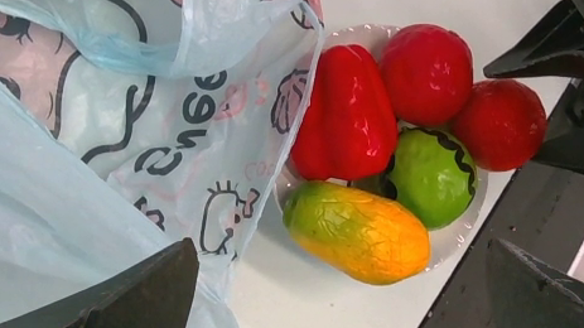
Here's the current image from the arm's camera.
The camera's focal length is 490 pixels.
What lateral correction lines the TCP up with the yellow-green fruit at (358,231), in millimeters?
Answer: right 12 millimeters
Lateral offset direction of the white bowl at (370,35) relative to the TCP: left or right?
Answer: right
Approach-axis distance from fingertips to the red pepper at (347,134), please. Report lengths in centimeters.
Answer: 15.4 centimeters
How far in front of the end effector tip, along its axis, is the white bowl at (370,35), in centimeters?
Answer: 26.5 centimeters
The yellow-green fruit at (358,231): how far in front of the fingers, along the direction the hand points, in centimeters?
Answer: 10.3 centimeters
